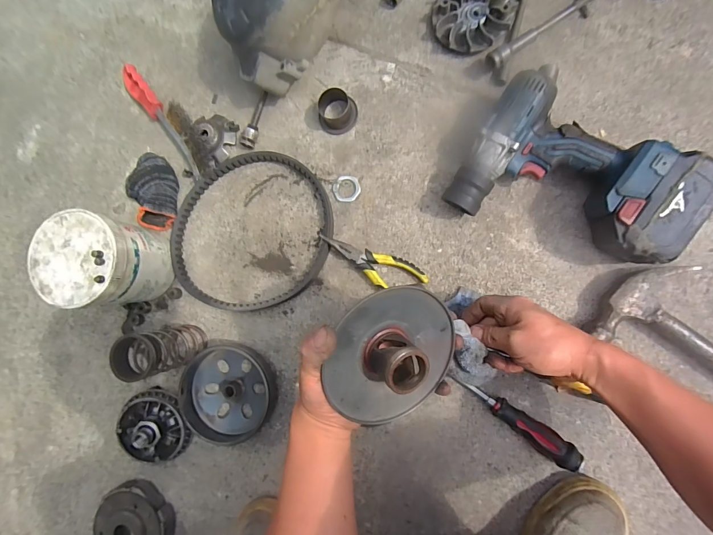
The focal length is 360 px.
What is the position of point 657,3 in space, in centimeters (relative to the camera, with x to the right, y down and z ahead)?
(39.1, -34.3, 46.2)

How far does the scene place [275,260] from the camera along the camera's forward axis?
1.730 ft

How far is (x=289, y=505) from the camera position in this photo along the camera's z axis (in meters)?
0.32

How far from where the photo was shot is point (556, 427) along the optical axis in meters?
0.46

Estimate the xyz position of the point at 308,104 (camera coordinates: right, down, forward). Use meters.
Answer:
(-0.072, -0.244, 0.531)

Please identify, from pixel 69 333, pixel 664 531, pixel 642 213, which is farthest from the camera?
pixel 69 333

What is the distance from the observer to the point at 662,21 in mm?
460

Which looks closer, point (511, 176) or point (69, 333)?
point (511, 176)

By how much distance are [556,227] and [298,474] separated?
42.6 cm

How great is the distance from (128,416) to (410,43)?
2.195 feet

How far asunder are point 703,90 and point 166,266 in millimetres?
752

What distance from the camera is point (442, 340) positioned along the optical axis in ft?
1.18

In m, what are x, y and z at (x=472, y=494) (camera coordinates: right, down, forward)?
(0.152, 0.298, 0.465)

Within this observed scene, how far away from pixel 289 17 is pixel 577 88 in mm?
380

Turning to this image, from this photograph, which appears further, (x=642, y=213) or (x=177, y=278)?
(x=177, y=278)

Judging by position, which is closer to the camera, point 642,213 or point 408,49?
point 642,213

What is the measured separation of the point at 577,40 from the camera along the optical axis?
18.81 inches

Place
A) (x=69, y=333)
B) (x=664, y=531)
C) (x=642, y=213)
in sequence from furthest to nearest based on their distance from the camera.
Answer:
(x=69, y=333), (x=664, y=531), (x=642, y=213)

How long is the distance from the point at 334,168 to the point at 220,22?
0.22m

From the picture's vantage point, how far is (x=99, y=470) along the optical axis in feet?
1.74

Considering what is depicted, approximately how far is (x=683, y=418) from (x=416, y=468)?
302 millimetres

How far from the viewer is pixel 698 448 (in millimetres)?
276

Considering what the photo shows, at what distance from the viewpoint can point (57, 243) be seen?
43.3cm
